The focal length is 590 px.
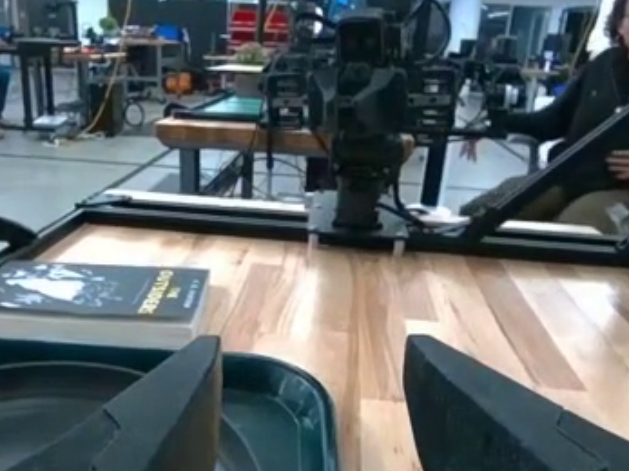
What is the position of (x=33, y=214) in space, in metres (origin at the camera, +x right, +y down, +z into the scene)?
(-1.722, -0.129, 3.464)

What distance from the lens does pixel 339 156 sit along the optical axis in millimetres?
734

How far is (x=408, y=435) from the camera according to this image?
0.404 metres

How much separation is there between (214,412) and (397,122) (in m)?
0.506

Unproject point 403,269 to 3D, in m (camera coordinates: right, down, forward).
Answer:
(0.104, 0.041, 0.711)

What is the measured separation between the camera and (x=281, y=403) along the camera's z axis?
1.371 ft

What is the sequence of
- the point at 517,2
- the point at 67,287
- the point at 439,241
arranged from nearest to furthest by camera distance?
the point at 67,287
the point at 439,241
the point at 517,2

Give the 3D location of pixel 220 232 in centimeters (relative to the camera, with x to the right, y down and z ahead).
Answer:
(-13.0, -0.3, 79.8)

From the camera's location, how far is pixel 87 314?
0.487m

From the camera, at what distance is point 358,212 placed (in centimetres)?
77.3

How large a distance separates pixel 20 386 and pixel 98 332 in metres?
0.101

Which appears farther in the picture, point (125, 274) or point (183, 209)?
point (183, 209)

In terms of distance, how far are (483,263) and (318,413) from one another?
43.2cm

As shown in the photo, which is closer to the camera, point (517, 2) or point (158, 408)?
point (158, 408)

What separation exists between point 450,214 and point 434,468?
0.801 meters

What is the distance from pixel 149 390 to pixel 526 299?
2.061 feet

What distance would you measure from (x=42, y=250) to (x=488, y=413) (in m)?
0.694

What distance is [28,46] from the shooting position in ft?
17.437

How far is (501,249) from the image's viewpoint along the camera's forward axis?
776 millimetres

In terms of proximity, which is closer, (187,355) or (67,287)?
(187,355)

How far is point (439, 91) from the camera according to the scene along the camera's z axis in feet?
1.907

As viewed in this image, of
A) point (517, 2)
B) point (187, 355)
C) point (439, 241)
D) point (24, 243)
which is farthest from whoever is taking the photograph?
point (517, 2)

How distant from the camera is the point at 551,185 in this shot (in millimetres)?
759
